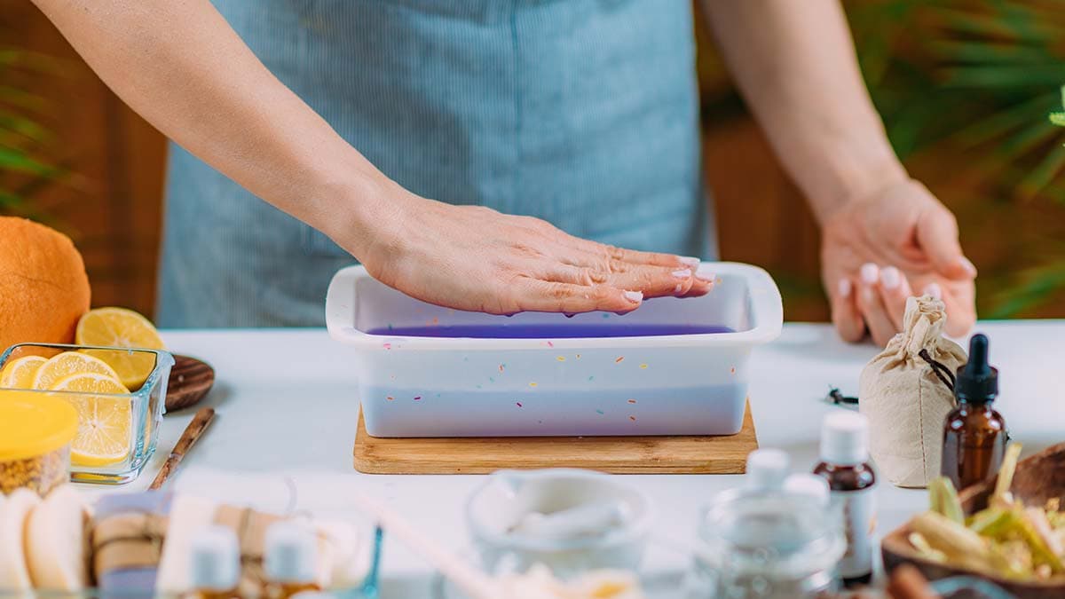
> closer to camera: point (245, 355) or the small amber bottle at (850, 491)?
the small amber bottle at (850, 491)
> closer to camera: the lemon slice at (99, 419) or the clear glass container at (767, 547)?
the clear glass container
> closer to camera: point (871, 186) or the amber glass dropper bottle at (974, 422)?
the amber glass dropper bottle at (974, 422)
